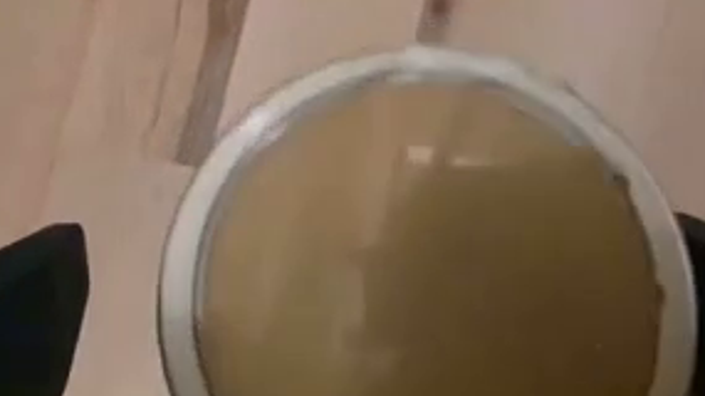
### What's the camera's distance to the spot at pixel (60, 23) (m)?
roughly 0.221 metres

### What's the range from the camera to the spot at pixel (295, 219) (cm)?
roughly 9.3 centimetres

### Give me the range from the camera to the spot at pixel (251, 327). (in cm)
roughly 9.2 centimetres

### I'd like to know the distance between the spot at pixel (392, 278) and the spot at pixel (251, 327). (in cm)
roughly 1.7 centimetres

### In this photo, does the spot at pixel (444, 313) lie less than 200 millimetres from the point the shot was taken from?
yes

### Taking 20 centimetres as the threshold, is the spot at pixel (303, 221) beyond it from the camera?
no

